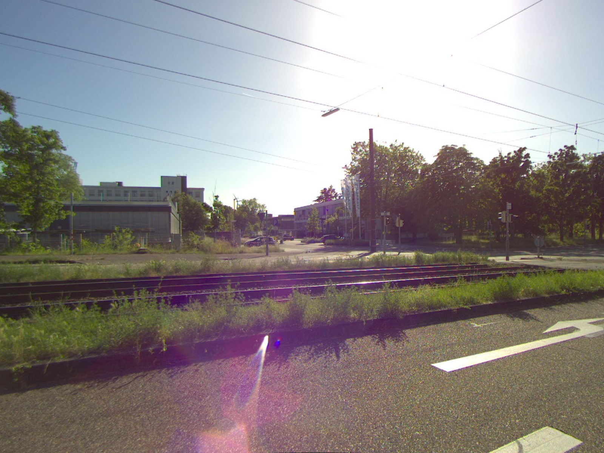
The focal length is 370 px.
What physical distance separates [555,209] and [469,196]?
17.5 meters

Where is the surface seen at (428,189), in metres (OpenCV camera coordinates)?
(16.14, -4.51, 46.78)

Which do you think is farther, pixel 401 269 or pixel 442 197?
pixel 442 197

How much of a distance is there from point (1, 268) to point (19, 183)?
18189 millimetres

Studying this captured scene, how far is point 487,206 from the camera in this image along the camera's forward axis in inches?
1757

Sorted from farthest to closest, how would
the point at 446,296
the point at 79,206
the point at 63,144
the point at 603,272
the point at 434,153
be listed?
the point at 434,153
the point at 79,206
the point at 63,144
the point at 603,272
the point at 446,296

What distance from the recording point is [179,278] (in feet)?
35.9

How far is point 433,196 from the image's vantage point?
1839 inches

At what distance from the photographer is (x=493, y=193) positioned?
1781 inches

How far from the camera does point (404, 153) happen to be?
6097 centimetres

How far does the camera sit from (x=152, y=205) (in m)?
44.3

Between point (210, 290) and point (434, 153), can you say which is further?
point (434, 153)

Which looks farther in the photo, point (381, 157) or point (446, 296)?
point (381, 157)

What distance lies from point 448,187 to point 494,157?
6956 mm

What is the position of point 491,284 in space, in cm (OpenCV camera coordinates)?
(395, 116, 759)

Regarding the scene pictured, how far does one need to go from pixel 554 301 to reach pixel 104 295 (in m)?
9.63

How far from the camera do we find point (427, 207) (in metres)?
45.8

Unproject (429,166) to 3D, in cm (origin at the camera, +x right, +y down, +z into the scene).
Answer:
(1683, -760, 4848)

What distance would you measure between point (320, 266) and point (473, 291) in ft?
23.7

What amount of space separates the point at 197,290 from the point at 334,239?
4760 centimetres

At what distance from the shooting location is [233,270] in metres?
12.6

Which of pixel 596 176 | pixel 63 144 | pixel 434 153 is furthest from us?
pixel 596 176

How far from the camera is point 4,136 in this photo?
23100 millimetres
